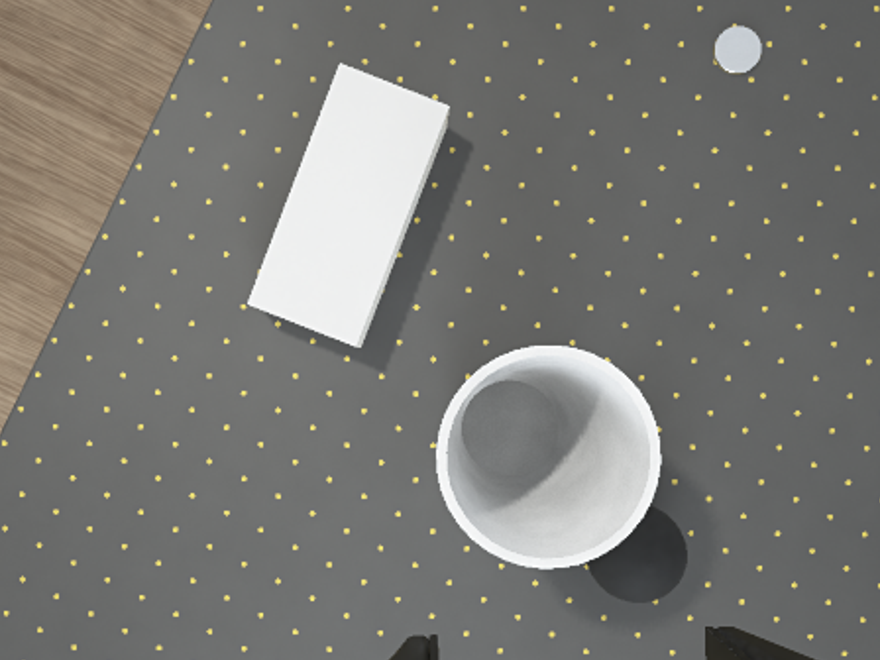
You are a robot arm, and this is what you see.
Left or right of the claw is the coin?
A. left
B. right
B
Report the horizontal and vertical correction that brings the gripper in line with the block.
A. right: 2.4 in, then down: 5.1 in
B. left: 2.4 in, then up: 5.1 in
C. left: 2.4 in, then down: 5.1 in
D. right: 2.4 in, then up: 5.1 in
B
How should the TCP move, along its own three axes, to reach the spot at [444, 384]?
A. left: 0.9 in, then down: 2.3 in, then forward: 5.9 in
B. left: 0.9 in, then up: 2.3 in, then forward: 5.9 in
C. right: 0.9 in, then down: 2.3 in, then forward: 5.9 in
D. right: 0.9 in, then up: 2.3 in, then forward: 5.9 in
B
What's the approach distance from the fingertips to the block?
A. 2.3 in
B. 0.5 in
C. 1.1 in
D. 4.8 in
D
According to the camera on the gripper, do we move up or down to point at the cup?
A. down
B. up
B
